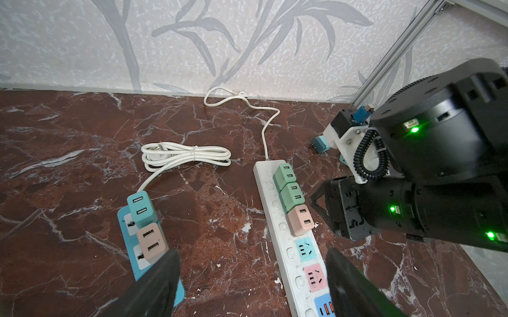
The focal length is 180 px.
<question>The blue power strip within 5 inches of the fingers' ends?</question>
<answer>No</answer>
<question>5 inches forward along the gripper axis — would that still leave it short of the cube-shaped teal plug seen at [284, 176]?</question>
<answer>Yes</answer>
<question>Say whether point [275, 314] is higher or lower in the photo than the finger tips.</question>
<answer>Lower</answer>
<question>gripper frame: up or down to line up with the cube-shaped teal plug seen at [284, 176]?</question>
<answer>Down</answer>
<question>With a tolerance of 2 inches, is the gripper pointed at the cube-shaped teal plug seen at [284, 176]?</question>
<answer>No</answer>
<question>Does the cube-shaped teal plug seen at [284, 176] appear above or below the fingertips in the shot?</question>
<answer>Above</answer>
